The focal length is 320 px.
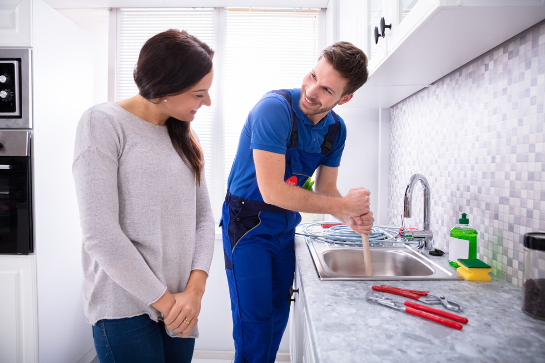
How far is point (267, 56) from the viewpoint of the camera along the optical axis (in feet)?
8.47

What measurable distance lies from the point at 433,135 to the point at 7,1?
2.28 m

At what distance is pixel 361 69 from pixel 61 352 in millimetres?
2280

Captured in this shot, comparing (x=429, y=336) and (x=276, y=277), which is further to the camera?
(x=276, y=277)

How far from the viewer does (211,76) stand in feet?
3.21

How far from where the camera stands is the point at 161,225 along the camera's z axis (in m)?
0.90

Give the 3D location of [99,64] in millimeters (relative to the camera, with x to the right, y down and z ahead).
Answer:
(-1395, -944, 2572)

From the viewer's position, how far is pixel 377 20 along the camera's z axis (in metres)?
1.22

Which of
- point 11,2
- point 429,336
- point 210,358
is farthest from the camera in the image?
point 210,358

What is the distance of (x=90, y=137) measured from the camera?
0.79 m

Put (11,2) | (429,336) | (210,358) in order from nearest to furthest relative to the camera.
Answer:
(429,336) < (11,2) < (210,358)

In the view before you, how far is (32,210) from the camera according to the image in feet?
5.68

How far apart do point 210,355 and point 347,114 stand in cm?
203

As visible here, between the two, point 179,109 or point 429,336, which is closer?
point 429,336

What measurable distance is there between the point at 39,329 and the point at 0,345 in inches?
8.4

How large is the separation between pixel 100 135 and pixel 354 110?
5.96ft

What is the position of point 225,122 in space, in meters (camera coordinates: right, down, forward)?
(-0.38, -0.48, 2.59)

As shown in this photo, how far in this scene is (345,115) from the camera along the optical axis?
7.42 ft

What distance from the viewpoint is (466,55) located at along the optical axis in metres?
1.09

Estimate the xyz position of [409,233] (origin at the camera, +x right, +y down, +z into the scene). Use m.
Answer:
(0.57, 0.22, 1.33)

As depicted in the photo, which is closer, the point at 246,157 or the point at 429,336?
the point at 429,336

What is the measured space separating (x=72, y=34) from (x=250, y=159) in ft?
5.29

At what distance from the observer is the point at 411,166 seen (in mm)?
1768
